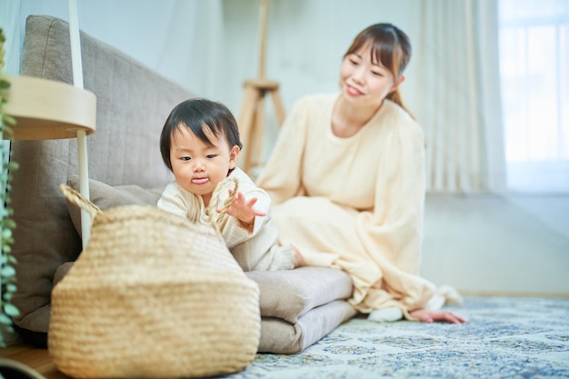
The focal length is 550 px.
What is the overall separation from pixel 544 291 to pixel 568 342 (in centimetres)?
145

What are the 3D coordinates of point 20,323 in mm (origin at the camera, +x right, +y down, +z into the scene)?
(-599, 303, 1259)

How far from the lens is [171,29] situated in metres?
2.35

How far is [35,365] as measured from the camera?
3.61 feet

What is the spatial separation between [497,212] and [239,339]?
7.00ft

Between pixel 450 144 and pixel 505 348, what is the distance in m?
1.62

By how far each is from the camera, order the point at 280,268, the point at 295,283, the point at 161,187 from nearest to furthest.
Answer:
1. the point at 295,283
2. the point at 280,268
3. the point at 161,187

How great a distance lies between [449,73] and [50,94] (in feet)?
7.38

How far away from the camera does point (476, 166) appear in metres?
2.72

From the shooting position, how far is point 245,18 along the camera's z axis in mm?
3143

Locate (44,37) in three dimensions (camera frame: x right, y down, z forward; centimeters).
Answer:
(-58, -36, 133)

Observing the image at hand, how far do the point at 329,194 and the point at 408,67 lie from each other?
1.17m

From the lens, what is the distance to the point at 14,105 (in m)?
0.90

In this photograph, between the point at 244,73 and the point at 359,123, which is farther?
the point at 244,73

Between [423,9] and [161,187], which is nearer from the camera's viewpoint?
[161,187]

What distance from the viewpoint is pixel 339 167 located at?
2008 mm

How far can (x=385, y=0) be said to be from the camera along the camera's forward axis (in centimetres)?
288

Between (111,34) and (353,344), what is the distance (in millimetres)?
1241

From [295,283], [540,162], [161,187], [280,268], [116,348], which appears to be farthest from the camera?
[540,162]

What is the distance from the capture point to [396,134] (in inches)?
76.9

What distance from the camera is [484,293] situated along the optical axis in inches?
108

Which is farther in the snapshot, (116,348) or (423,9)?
(423,9)

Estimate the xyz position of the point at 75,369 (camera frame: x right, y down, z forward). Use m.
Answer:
(-0.34, 0.29, 0.89)
